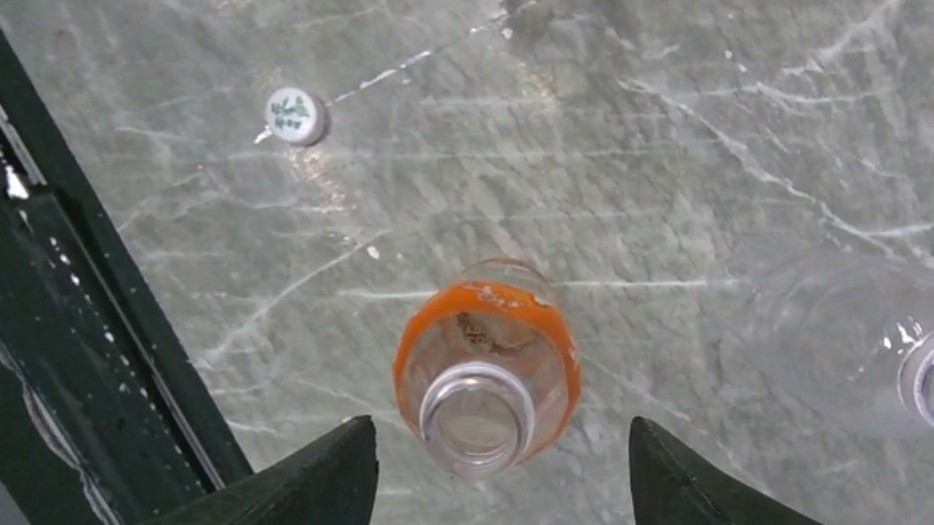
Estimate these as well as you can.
**Which direction, left or right, must x grow across the image so that the orange bottle at (487,374) gets a smaller x than the colourless plastic bottle at (885,343)?**
right

**If sunlight bounced off a mirror at the orange bottle at (487,374) and landed on the colourless plastic bottle at (885,343), which way in the frame would the reflected light travel, left or right?**
right

